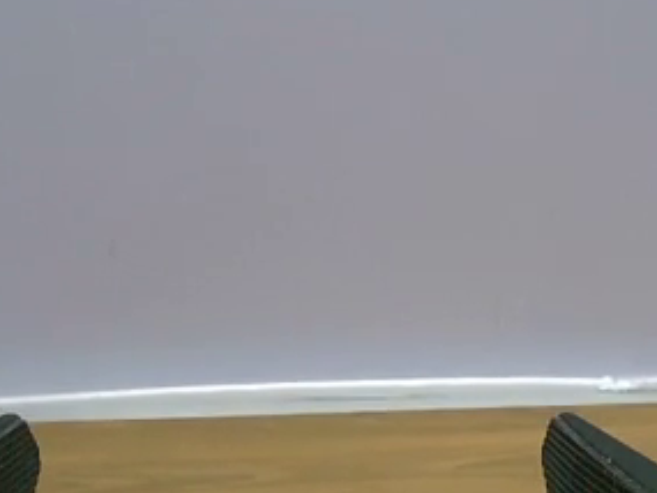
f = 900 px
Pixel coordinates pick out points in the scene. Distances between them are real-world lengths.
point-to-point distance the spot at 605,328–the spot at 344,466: 257 millimeters
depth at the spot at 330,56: 632 millimeters
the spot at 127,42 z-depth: 616 millimeters
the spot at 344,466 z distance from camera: 655 millimeters
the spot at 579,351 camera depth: 760 millimeters
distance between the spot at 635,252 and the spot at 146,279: 386 millimeters
